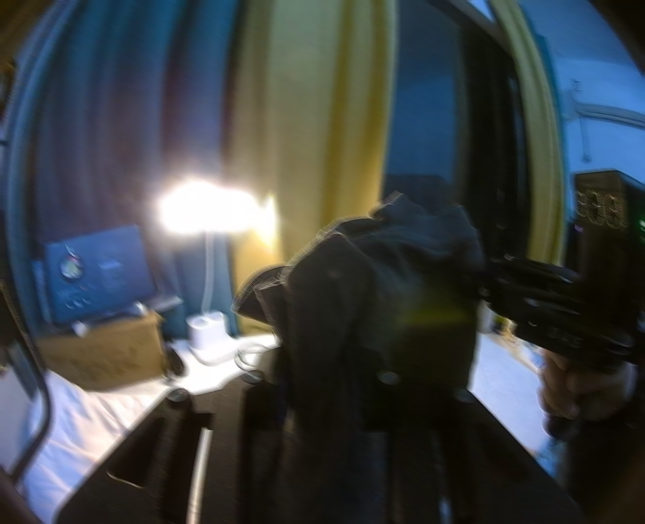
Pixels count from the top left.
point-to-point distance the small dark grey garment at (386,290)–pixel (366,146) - 0.48 meters
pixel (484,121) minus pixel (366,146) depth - 0.37 meters
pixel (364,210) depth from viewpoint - 0.55 meters
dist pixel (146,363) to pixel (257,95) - 0.54 meters
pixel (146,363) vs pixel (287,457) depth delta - 0.26 meters
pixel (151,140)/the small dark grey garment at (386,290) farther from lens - pixel (151,140)
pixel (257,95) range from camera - 0.36 meters
